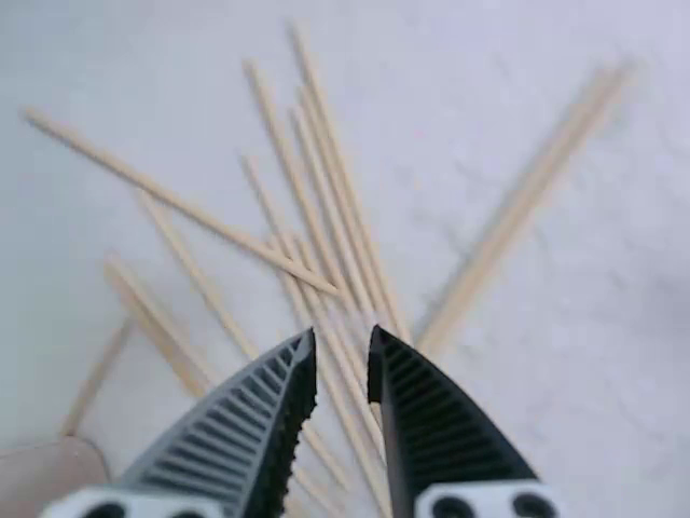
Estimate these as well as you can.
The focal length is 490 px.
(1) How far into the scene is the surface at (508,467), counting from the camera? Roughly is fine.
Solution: 0.09 m
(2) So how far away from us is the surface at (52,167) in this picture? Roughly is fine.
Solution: 0.23 m
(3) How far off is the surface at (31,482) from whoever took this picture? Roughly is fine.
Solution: 0.23 m
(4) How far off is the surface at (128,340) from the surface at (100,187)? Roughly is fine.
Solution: 0.08 m
